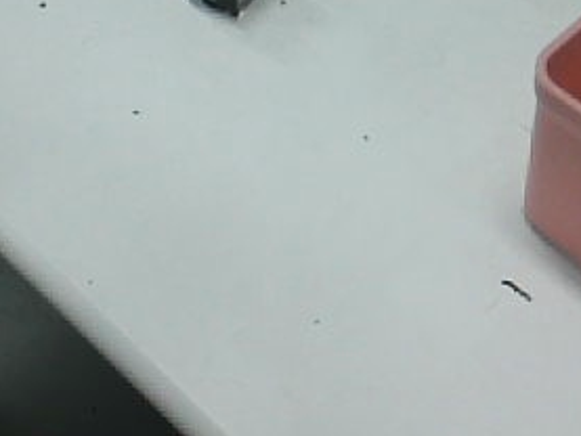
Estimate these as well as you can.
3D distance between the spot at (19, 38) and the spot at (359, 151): 17 centimetres
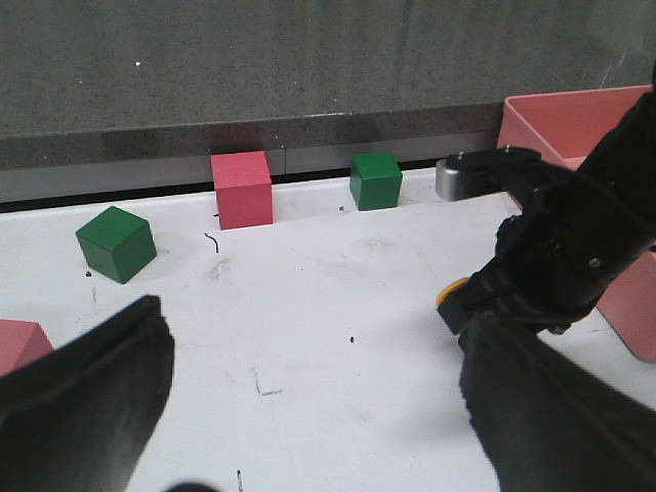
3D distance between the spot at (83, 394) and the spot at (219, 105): 53 centimetres
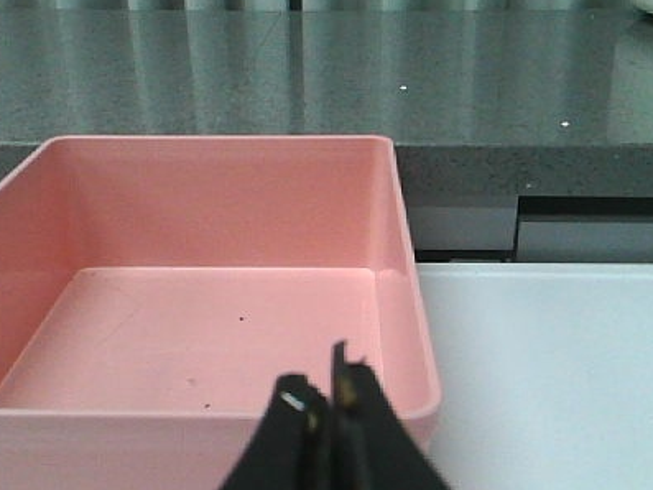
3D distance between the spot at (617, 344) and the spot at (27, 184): 38 centimetres
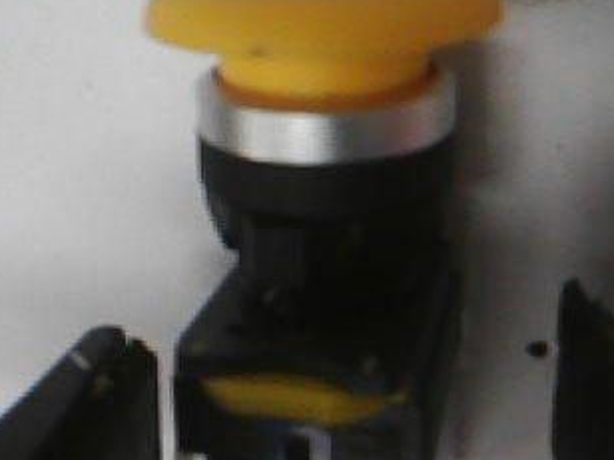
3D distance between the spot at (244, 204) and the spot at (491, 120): 4 centimetres
